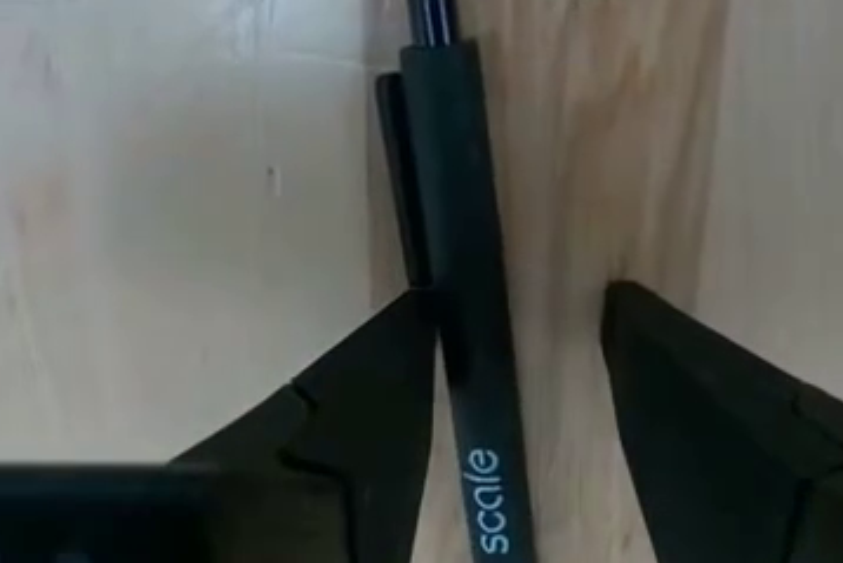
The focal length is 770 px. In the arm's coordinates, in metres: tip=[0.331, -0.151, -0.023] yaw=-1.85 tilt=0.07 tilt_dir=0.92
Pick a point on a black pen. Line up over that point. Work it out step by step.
Black pen: pixel (465, 234)
Going straight down, the gripper lands at: (527, 328)
Offset right in the picture: about -0.008 m
Offset up in the picture: about 0.022 m
Picture right, in the arm's axes = (cos(yaw), sin(yaw)) = (cos(-1.85), sin(-1.85)) = (-0.276, -0.961)
Picture up, in the arm's axes = (-sin(yaw), cos(yaw)) = (0.961, -0.276)
Move = offset right * picture right + offset up * picture up = -0.008 * (-0.276, -0.961) + 0.022 * (0.961, -0.276) = (0.023, 0.002) m
Target = tip + move = (0.331, -0.151) + (0.023, 0.002) = (0.354, -0.149) m
Distance to move = sqrt(0.023^2 + 0.002^2) = 0.023 m
Lined up already (within 0.02 m)? 0.023 >= 0.02, so no
